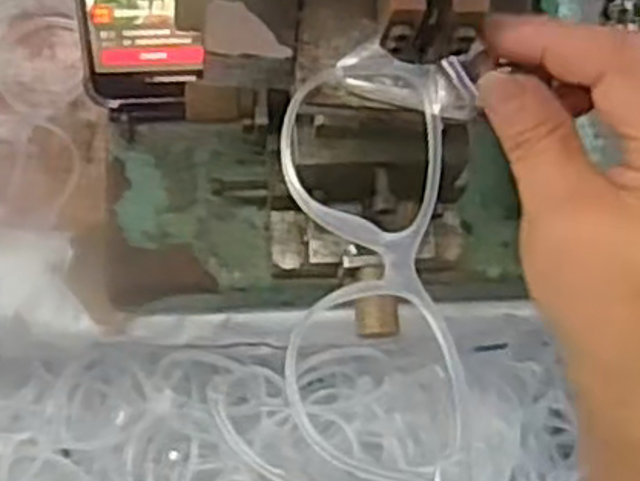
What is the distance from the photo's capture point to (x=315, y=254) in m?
0.413

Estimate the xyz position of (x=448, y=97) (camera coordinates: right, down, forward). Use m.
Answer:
(0.041, -0.046, 0.311)

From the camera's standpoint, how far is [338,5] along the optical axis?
315 millimetres

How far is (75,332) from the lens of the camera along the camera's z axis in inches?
18.50

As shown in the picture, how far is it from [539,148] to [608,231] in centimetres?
3.4

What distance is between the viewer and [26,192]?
1.565ft

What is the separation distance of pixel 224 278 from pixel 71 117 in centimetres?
13.1

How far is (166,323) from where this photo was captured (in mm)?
474

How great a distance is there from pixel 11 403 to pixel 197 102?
0.932 ft

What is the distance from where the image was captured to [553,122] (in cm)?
28.9

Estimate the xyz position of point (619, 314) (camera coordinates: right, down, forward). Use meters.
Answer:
(0.083, 0.020, 0.275)

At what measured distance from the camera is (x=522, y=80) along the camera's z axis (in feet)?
0.949

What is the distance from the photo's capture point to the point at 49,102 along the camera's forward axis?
48.9 cm

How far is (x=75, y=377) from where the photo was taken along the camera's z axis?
576mm

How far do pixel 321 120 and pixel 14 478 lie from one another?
352mm

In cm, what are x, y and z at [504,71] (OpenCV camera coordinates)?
(5.5, -5.1, 29.1)

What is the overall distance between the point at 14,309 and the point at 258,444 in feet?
0.506
